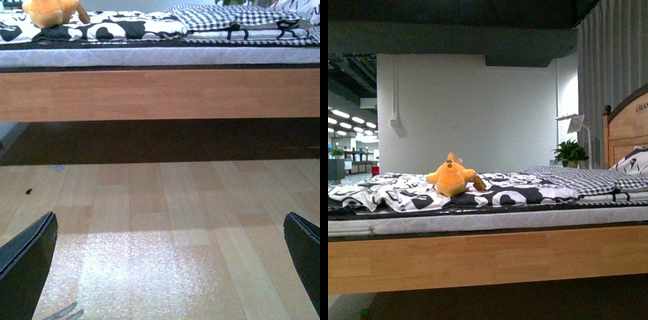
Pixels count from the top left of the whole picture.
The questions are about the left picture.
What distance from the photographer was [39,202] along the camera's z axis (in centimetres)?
94.5

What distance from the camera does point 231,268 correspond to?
0.729m

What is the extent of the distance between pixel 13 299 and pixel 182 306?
2.116ft

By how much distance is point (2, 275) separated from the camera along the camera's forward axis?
6.6 centimetres

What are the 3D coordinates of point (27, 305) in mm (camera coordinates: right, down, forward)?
(-41, 45, 79)

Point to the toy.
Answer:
(52,11)

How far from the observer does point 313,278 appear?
88 millimetres

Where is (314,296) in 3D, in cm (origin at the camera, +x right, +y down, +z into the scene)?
(5.0, 4.5, 8.8)

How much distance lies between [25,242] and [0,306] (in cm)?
1.8

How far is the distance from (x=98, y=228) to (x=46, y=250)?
810 millimetres

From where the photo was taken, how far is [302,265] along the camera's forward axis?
9.3 cm

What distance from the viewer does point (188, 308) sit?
625 mm

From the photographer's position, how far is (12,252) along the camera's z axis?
0.074m

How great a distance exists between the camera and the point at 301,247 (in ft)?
0.304

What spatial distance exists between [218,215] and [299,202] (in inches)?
12.31
